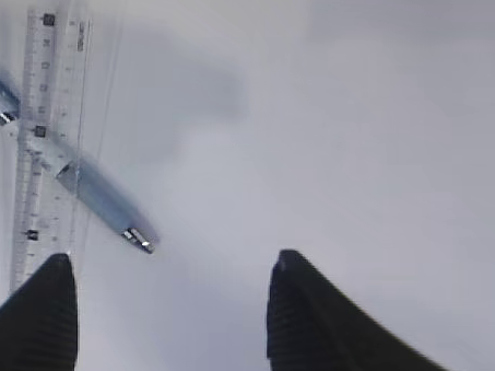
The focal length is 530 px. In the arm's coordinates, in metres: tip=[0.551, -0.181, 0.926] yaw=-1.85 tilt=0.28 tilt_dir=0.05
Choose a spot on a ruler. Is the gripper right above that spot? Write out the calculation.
Ruler: at (44, 77)
Spot straight below the gripper: (189, 163)
Error right in the image ≈ -0.068 m
Error up in the image ≈ 0.040 m
Image right, in the arm's axes = (cos(yaw), sin(yaw)) = (cos(-1.85), sin(-1.85)) = (-0.276, -0.961)
Image up, in the arm's axes = (-sin(yaw), cos(yaw)) = (0.961, -0.276)
Move = error right · image right + error up · image up = -0.068 · (-0.276, -0.961) + 0.040 · (0.961, -0.276) = (0.057, 0.054) m
Target = tip + move = (0.551, -0.181) + (0.057, 0.054) = (0.608, -0.127) m
Distance to move = √(0.057² + 0.054²) = 0.079 m
Lined up (within 0.02 m)? 0.079 ≥ 0.02, so no
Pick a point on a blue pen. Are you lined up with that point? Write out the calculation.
Blue pen: at (102, 201)
Spot straight below the gripper: (189, 163)
Error right in the image ≈ -0.039 m
Error up in the image ≈ -0.016 m
Image right, in the arm's axes = (cos(yaw), sin(yaw)) = (cos(-1.85), sin(-1.85)) = (-0.276, -0.961)
Image up, in the arm's axes = (-sin(yaw), cos(yaw)) = (0.961, -0.276)
Move = error right · image right + error up · image up = -0.039 · (-0.276, -0.961) + (-0.016) · (0.961, -0.276) = (-0.005, 0.042) m
Target = tip + move = (0.551, -0.181) + (-0.005, 0.042) = (0.546, -0.139) m
Distance to move = √((-0.005)² + 0.042²) = 0.042 m
Lined up (within 0.02 m)? 0.042 ≥ 0.02, so no
